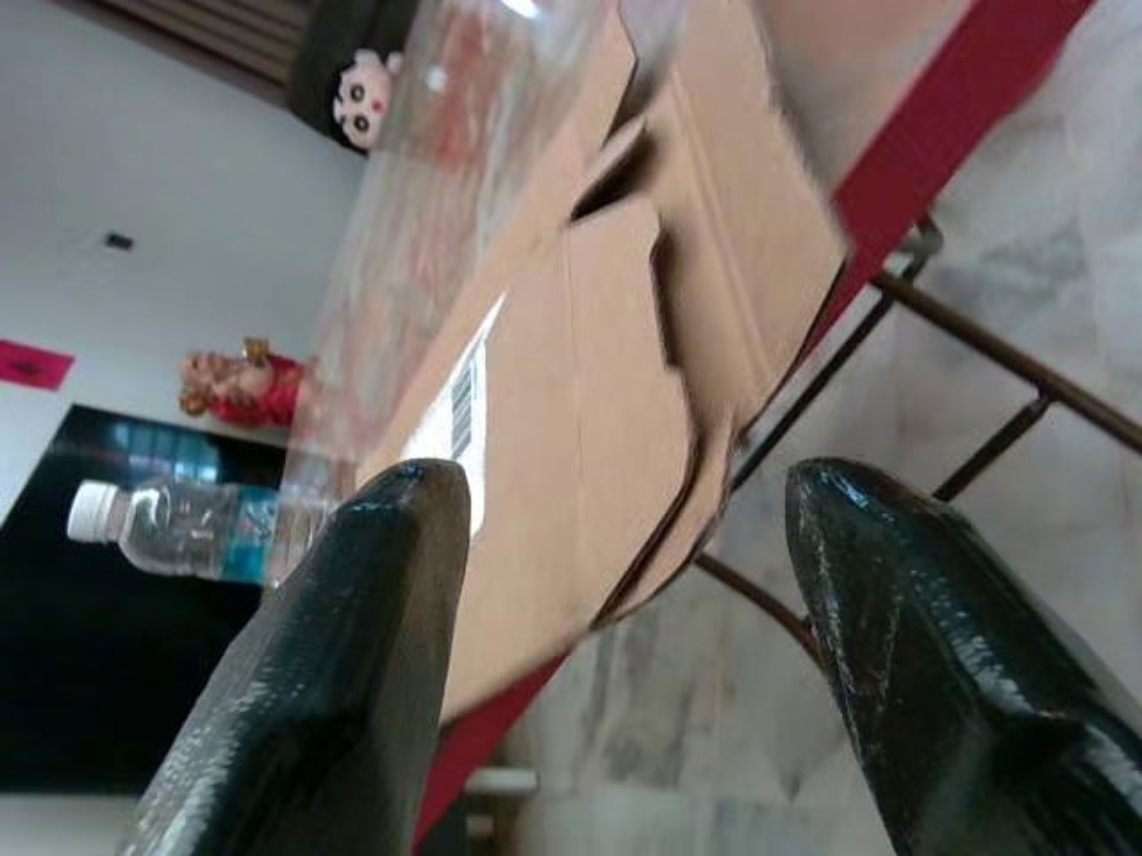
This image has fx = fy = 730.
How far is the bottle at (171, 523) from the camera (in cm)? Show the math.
Actual span: about 4.9 cm
Edges: (166, 572), (176, 478)
Apparent span = sqrt((176 - 166)^2 + (572 - 478)^2) = 95 px
Depth = focal length * actual span / apparent span = 730 * 4.9 / 95 = 37.7 cm
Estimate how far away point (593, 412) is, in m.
0.145
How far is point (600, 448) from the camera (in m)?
0.136
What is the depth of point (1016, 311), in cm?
84.5
